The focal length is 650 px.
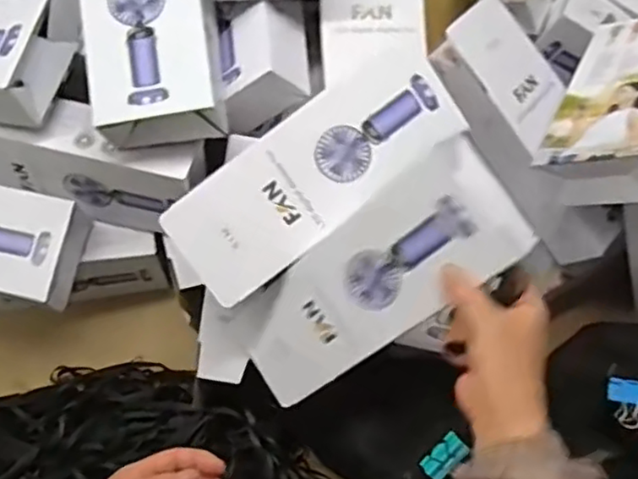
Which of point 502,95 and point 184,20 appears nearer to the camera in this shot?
point 184,20

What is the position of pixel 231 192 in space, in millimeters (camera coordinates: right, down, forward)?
(-72, -37, 538)

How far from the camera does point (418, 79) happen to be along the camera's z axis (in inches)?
22.12

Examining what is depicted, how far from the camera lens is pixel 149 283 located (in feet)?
2.27

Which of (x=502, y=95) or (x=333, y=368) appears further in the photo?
(x=502, y=95)

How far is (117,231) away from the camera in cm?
65.3

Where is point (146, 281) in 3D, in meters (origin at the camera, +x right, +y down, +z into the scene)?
(-0.183, 0.046, 0.682)

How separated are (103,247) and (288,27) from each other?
0.889 ft

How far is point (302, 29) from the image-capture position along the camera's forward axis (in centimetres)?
62.0

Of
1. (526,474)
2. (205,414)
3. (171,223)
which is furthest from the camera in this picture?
(205,414)

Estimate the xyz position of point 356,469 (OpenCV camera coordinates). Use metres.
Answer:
(0.036, 0.227, 0.624)

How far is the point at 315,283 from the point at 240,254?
6.7cm

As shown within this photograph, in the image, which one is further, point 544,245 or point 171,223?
point 544,245

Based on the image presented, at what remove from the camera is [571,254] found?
68.3 centimetres

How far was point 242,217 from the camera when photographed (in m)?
0.54

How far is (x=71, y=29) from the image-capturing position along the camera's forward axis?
1.919 ft

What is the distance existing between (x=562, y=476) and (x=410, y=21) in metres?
0.42

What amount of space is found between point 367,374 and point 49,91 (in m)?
0.38

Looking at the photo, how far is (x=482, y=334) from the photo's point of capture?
43.9 cm

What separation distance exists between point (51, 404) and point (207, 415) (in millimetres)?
166

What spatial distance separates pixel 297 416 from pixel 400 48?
0.35 metres

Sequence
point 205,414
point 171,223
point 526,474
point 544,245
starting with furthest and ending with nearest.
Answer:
point 544,245, point 205,414, point 171,223, point 526,474

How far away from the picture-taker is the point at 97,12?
540mm
